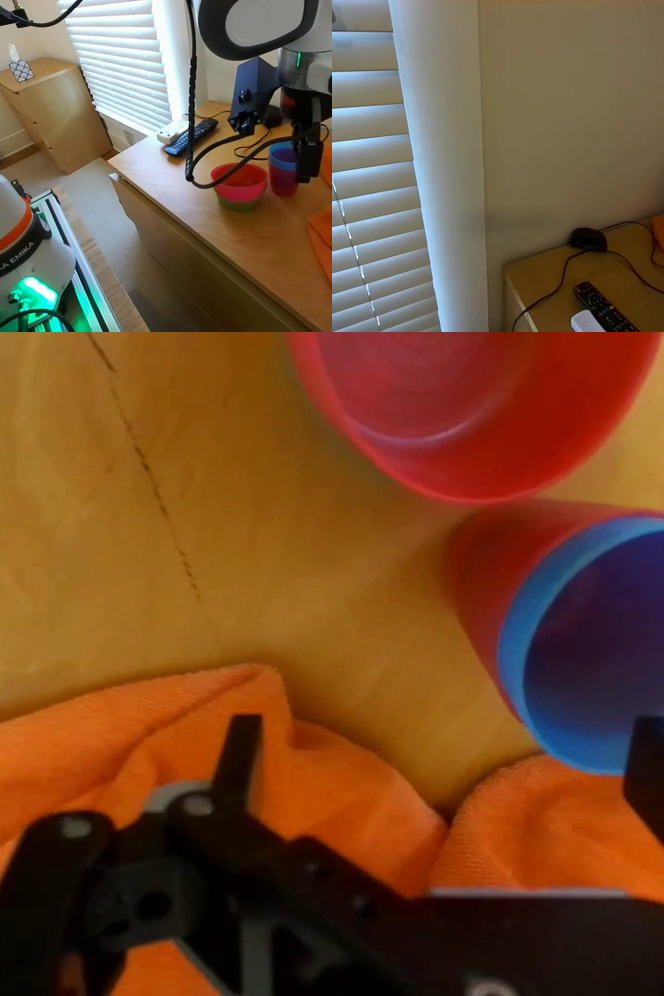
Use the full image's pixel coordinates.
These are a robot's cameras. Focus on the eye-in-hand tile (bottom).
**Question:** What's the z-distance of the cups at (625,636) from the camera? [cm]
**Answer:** 24.9

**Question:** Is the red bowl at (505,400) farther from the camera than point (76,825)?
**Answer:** Yes

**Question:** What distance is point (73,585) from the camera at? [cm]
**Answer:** 25.6

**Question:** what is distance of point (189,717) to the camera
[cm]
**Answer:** 26.6

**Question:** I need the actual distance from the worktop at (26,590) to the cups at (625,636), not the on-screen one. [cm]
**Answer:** 22.3

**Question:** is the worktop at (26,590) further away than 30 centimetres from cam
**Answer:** No

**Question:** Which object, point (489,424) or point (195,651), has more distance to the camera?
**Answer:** point (195,651)

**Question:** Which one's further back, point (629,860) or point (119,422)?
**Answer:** point (629,860)

